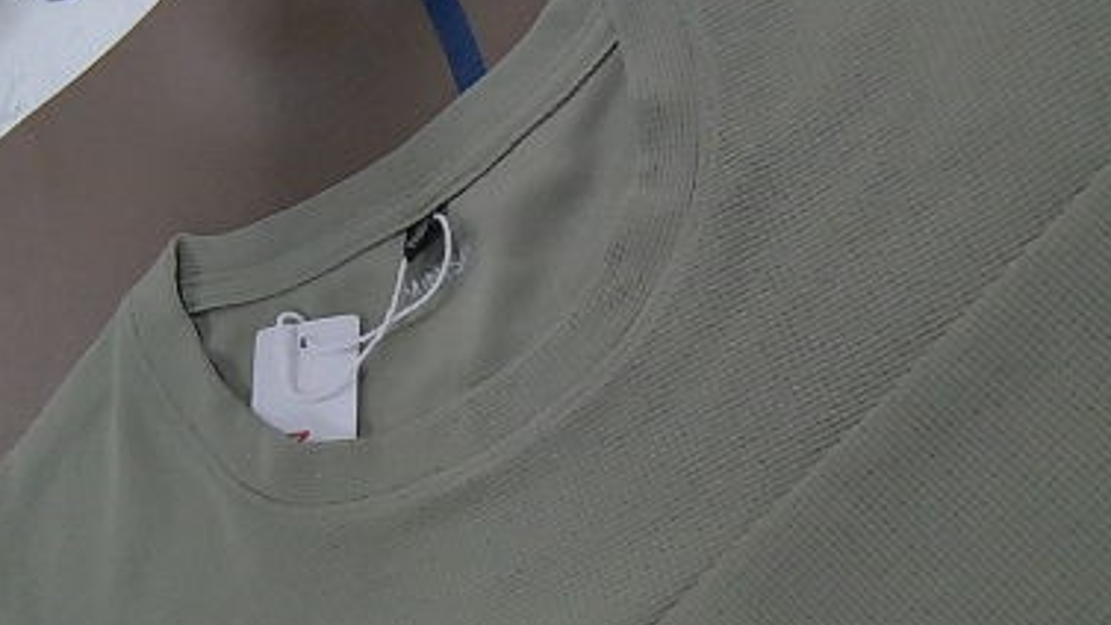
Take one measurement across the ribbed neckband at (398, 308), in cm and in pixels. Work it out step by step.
True size ≈ 17.9 cm
Edges: (212, 453), (694, 78)
Size in pixels = √((694 - 212)² + (453 - 78)²) = 611 px
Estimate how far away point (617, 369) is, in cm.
34.7
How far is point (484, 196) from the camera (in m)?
0.373
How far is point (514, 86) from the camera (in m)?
0.373
